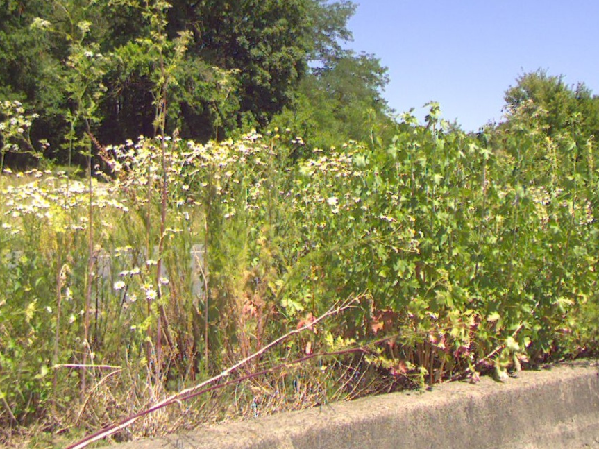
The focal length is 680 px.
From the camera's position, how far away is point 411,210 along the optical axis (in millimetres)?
2557

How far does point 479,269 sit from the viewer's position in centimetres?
313

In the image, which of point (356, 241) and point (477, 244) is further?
point (477, 244)

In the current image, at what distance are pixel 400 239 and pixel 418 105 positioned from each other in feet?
1.55

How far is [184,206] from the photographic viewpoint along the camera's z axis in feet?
7.99

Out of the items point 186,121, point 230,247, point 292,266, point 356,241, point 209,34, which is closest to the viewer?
point 356,241

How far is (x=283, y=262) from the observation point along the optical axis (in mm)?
3404

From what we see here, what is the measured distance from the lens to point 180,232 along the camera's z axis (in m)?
2.53

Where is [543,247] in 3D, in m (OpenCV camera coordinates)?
(0.95, 0.08, 2.95)

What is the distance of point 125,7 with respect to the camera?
1.95 metres

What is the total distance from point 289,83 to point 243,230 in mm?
51143

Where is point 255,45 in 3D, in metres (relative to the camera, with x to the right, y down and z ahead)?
(-3.14, -12.25, 48.24)

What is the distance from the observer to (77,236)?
2.46m

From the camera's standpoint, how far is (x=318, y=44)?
208ft

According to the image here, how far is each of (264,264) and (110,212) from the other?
1217 mm

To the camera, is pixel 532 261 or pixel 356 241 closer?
pixel 356 241

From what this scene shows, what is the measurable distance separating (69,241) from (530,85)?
169 ft

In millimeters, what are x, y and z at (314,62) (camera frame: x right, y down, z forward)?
(1295, -15236, 67183)

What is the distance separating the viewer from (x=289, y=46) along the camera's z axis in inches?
1937

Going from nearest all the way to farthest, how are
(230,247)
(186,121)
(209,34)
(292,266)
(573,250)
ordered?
(230,247) < (573,250) < (292,266) < (186,121) < (209,34)

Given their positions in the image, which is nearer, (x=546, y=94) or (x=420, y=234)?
(x=420, y=234)

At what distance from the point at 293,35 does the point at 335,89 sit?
7527 mm

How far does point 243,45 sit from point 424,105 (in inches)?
1903
